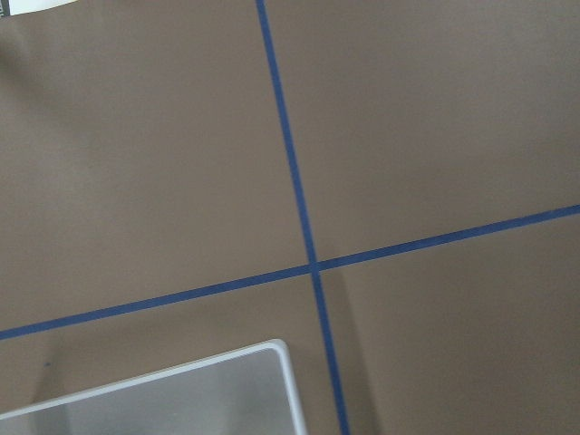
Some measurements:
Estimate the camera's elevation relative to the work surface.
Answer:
approximately 480 millimeters
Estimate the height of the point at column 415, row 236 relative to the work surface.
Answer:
approximately 0 millimeters
